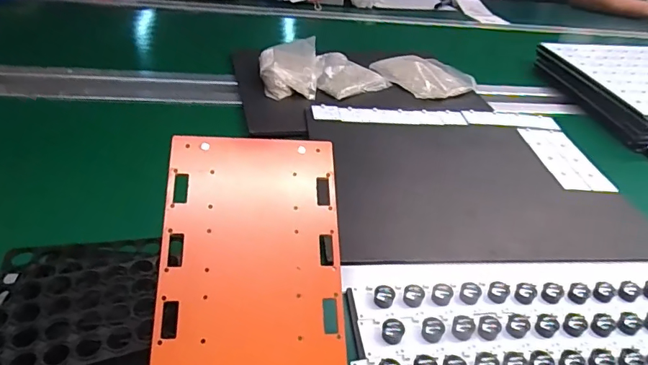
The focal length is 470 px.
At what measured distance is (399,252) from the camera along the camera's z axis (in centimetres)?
57.7

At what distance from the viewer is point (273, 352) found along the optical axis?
15.57 inches

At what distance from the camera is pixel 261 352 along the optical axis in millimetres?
394

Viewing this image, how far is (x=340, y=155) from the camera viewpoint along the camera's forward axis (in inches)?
27.56

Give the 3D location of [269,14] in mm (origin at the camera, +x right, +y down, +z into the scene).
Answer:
(-160, -495, 1380)

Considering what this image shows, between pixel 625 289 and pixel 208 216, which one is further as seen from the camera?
pixel 625 289

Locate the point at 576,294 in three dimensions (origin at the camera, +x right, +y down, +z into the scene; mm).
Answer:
(293, 130, 545)

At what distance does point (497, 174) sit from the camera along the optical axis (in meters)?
0.745

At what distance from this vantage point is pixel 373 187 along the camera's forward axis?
2.137ft

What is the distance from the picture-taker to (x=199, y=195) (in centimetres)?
44.2

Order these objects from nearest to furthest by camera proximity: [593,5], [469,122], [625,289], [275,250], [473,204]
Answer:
[275,250] → [625,289] → [473,204] → [469,122] → [593,5]

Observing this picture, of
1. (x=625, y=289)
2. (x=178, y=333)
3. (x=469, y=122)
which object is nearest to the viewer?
(x=178, y=333)

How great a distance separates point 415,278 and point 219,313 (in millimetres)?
245

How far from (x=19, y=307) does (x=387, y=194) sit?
436 millimetres

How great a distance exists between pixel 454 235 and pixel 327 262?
247mm

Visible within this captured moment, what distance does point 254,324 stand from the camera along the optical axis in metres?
0.401

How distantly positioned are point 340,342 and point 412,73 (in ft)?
2.224

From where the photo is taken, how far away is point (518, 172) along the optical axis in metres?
0.754

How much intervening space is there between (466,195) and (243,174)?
1.180ft

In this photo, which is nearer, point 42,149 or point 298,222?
point 298,222

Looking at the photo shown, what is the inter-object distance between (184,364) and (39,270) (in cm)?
19.3

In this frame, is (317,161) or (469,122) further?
(469,122)

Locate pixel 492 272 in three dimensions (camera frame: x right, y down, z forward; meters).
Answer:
(0.202, 0.108, 0.564)
